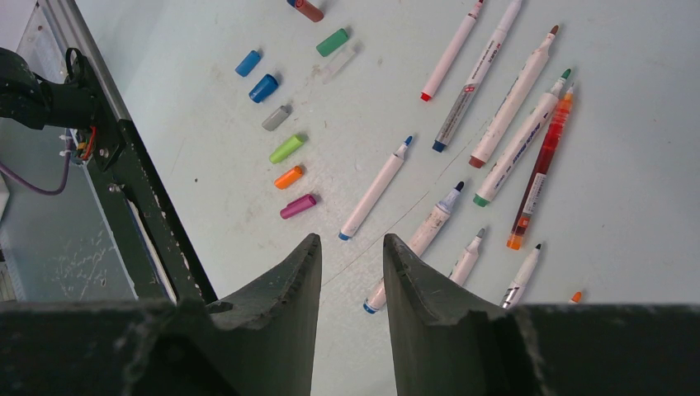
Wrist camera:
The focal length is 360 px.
Is the white-barrelled pen at x=394, y=161 left or right of the robot hand?
right
How far forward of the tool tip is the white-barrelled pen at x=394, y=161, along the tool axis? Answer in centimetres.
about 13.6 cm
If I wanted my jaws lined up with the red-and-orange thin plastic pen at x=536, y=183, how far would I slide sideways? Answer in centimetres.
right by 13.1 cm
In gripper-forward terms, how far away is the dark blue cap at x=266, y=87 from the tips? Answer in centimetres.
about 24.6 cm
Compute the distance along the gripper's forward axis from the finger tips to the red-and-orange thin plastic pen at x=536, y=183. Answer in centimetres.
about 8.7 cm
My fingers vs the dark blue cap at x=266, y=87: how far apart, left to right? Answer in centimetres.
left by 9.0 cm
